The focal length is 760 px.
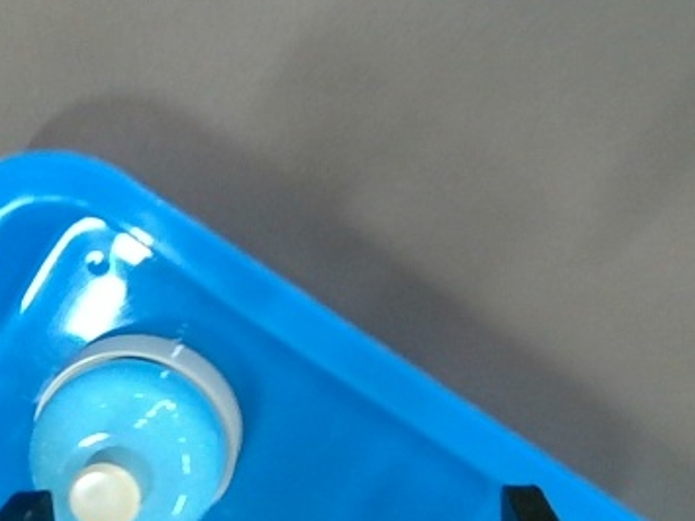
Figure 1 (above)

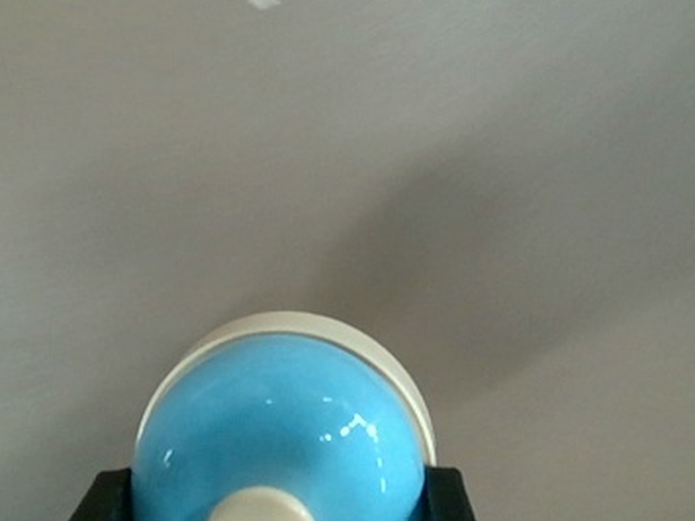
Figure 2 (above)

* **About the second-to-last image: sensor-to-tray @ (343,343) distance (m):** 0.207
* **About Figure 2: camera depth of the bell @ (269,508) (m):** 0.125
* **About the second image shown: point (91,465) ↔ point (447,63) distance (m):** 0.161
